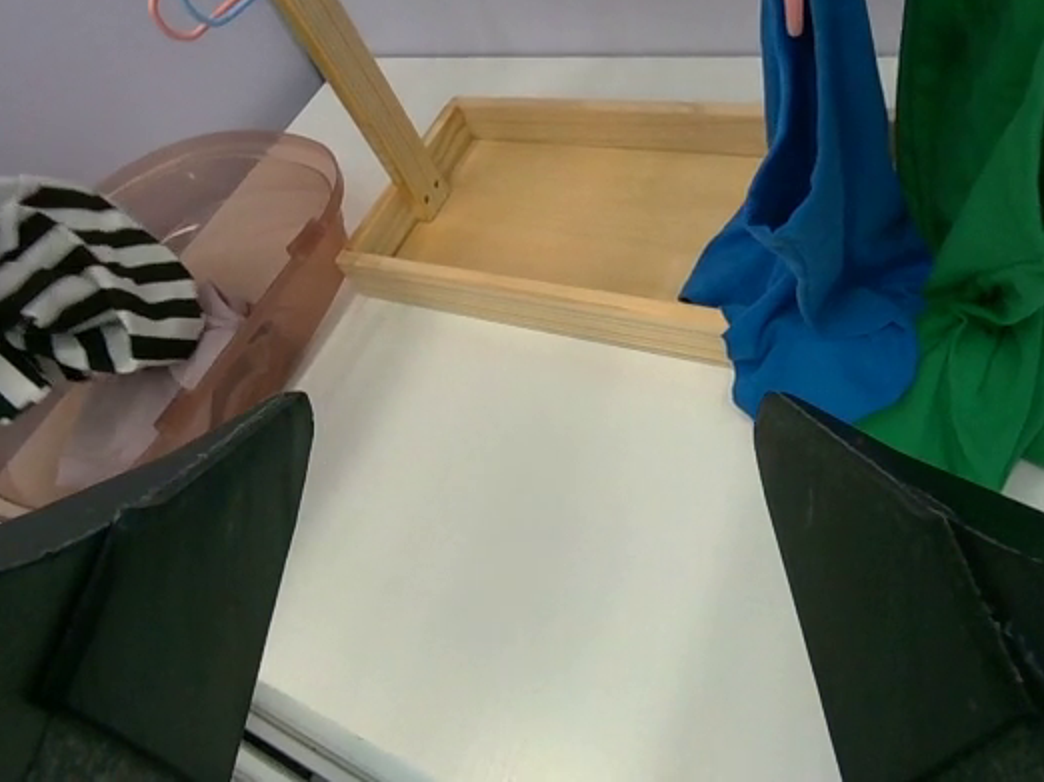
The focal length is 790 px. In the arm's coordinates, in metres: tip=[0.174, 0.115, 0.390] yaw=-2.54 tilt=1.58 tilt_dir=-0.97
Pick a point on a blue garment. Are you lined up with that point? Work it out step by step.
Blue garment: at (815, 273)
Where the gripper would land, going straight down: (771, 779)
Error right in the picture ≈ 0.081 m
Error up in the picture ≈ 0.213 m
Picture right, in the arm's axes = (cos(yaw), sin(yaw)) = (cos(-2.54), sin(-2.54)) = (-0.824, -0.566)
Picture up, in the arm's axes = (-sin(yaw), cos(yaw)) = (0.566, -0.824)
Move = error right × picture right + error up × picture up = 0.081 × (-0.824, -0.566) + 0.213 × (0.566, -0.824) = (0.054, -0.221) m
Target = tip + move = (0.174, 0.115) + (0.054, -0.221) = (0.228, -0.106) m
Length of the move = √(0.054² + (-0.221)²) = 0.228 m
Lined up (within 0.02 m)? 0.228 ≥ 0.02, so no
